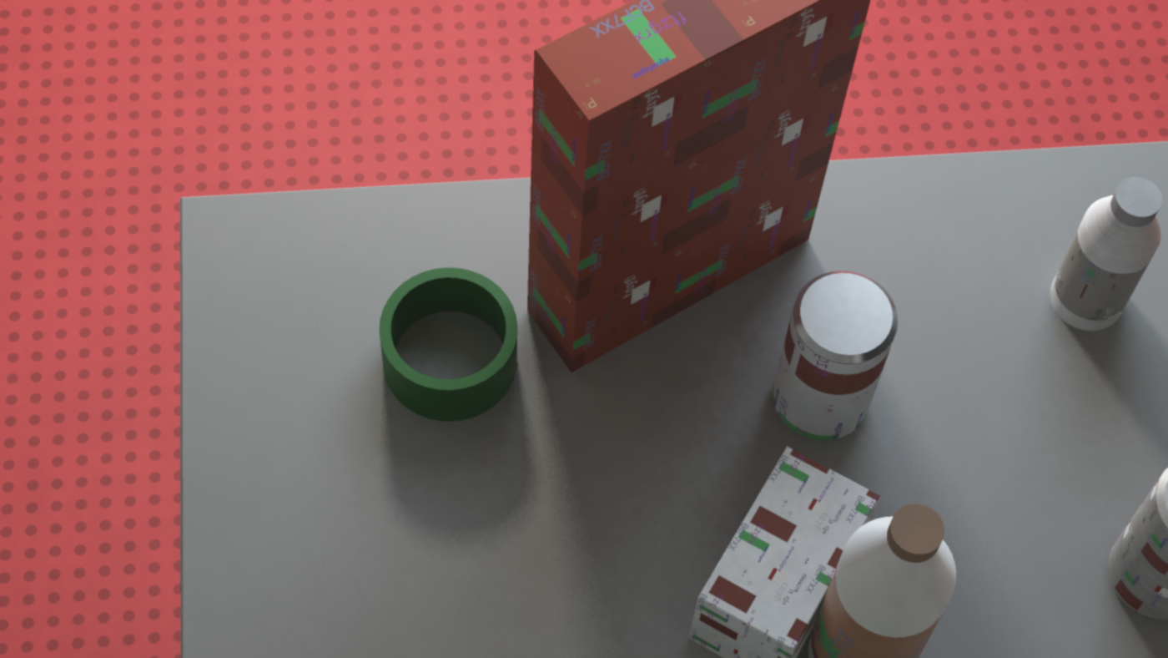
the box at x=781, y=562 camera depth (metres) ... 1.30
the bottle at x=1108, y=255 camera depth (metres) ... 1.38
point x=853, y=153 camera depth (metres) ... 2.29
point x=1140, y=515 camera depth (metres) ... 1.31
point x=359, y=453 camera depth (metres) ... 1.40
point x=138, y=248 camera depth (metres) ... 2.20
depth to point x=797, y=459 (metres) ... 1.33
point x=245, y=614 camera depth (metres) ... 1.35
